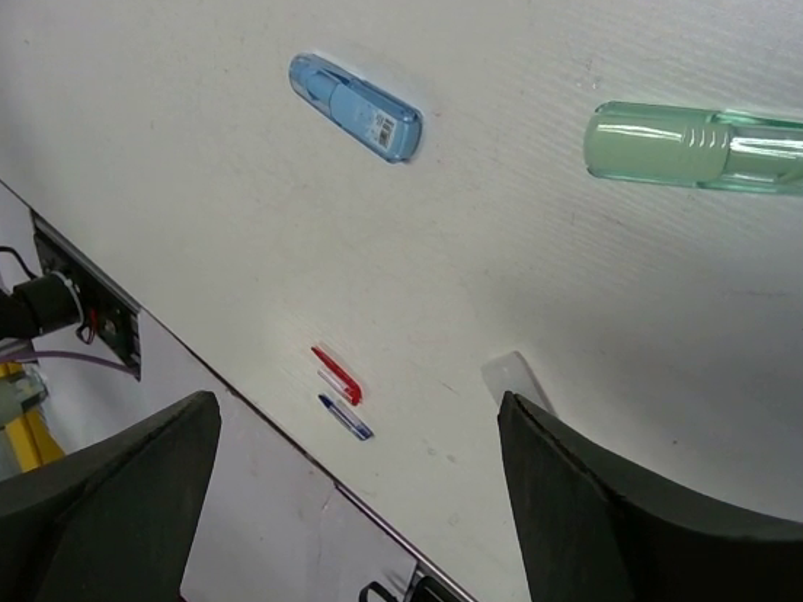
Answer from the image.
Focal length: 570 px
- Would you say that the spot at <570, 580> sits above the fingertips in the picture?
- No.
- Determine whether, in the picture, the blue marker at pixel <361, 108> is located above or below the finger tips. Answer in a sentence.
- In the picture, the blue marker at pixel <361, 108> is above the finger tips.
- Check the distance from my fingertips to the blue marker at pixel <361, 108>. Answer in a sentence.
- The straight-line distance between the gripper tips and the blue marker at pixel <361, 108> is 182 millimeters.
